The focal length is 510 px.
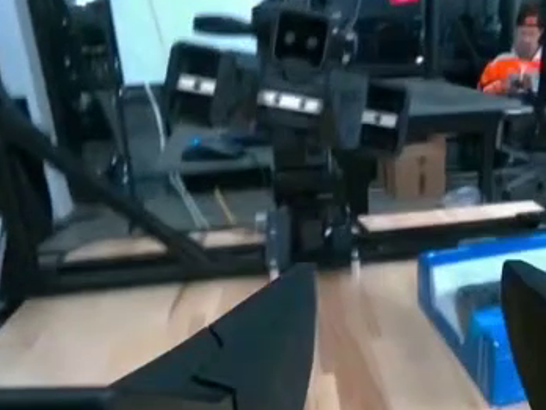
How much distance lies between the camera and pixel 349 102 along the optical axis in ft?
1.317

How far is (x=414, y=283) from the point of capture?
605mm

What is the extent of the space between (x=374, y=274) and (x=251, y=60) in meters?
0.342

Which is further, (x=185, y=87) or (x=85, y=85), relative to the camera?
(x=85, y=85)

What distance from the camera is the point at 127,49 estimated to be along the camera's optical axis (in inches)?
123.74

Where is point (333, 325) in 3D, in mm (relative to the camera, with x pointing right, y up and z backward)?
(66, -128, -540)

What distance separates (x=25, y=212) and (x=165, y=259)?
169mm

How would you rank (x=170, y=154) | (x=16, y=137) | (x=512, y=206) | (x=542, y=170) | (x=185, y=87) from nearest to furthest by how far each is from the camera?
1. (x=185, y=87)
2. (x=16, y=137)
3. (x=512, y=206)
4. (x=170, y=154)
5. (x=542, y=170)

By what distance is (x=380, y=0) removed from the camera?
109.6cm

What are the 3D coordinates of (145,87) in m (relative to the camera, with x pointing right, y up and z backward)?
(-0.752, 0.715, -3.243)

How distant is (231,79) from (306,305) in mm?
330

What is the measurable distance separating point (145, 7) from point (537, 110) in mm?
2247

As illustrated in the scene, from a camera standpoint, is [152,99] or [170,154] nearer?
[170,154]

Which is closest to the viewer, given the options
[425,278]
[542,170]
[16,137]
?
[425,278]

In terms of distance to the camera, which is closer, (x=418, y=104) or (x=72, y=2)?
(x=418, y=104)

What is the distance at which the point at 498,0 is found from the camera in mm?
3293

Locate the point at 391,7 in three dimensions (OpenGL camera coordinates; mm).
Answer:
(255, 427, -1058)

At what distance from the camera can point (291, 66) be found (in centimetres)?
40.3

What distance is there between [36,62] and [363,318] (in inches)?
135.57

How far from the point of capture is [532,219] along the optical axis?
709 mm

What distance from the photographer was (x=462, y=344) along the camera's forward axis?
17.48 inches

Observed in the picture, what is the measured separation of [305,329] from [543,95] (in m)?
2.286

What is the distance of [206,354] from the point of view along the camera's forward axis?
67 mm
